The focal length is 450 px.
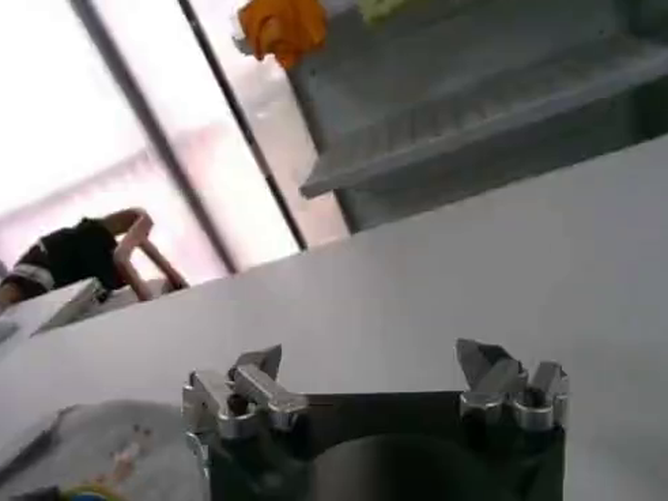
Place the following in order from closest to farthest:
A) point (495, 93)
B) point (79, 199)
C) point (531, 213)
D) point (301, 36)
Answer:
point (531, 213) → point (301, 36) → point (495, 93) → point (79, 199)

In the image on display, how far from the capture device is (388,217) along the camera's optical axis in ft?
5.015

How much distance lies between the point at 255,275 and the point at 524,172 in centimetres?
106.7

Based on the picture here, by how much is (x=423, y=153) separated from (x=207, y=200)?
1.182 meters

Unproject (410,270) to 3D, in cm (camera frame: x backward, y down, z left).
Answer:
(-45.8, 2.0, -7.9)

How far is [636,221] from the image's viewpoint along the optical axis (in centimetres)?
36.9

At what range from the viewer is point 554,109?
951 mm

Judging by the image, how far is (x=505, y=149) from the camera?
1.354 meters

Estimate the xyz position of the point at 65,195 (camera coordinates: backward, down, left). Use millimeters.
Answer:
(-2132, -251, 1225)

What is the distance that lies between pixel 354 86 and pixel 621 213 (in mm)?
1115

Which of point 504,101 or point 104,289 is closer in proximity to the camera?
point 504,101

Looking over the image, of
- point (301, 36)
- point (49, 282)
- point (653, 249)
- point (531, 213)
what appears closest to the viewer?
point (653, 249)

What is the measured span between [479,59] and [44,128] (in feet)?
5.899

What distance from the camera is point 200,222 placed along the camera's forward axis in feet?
6.561

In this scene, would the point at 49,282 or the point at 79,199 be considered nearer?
the point at 49,282

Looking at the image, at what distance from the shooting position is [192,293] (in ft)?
2.151

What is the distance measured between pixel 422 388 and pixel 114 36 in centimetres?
186.6

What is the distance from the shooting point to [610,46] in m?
1.094

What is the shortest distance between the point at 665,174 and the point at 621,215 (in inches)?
3.09

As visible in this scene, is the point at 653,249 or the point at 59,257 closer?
the point at 653,249

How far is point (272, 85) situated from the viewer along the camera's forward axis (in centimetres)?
163.9

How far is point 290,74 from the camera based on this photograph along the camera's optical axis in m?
1.405

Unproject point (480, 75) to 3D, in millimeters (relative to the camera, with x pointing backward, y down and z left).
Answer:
(-1304, -512, -433)
